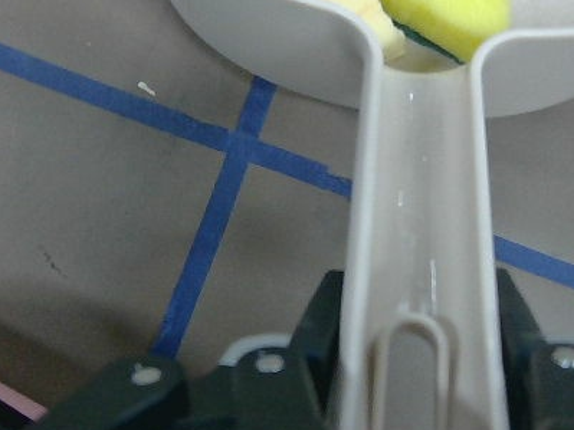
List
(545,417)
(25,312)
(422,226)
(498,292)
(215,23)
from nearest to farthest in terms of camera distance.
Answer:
1. (545,417)
2. (498,292)
3. (422,226)
4. (215,23)
5. (25,312)

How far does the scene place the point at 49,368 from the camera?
281 mm

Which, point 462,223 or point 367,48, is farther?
point 367,48

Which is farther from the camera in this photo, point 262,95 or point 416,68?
point 262,95

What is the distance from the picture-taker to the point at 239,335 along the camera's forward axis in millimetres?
285

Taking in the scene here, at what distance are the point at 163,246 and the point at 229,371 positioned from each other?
0.179 meters

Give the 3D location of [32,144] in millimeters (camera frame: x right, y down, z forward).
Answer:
(-104, -29, 290)

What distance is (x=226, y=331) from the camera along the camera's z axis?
0.285m

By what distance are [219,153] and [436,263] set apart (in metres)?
0.159

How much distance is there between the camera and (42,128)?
29.1 centimetres

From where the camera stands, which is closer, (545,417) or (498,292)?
(545,417)

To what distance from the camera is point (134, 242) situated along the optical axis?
0.287 m

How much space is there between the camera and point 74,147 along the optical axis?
29.0 cm

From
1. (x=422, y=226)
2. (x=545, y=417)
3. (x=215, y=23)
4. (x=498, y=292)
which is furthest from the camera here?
(x=215, y=23)

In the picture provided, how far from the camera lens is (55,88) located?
29.2 cm

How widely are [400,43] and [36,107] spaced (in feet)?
0.514

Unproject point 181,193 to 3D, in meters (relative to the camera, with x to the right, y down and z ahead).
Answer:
(-0.044, -0.009, 0.290)

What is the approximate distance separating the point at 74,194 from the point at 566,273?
0.214 m

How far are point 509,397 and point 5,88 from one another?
0.248m

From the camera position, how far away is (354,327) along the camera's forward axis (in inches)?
5.15

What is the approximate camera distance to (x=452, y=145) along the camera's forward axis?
16.0cm

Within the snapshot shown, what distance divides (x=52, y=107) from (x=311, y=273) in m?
0.129

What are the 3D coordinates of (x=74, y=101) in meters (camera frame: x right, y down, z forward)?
(-0.089, -0.048, 0.292)
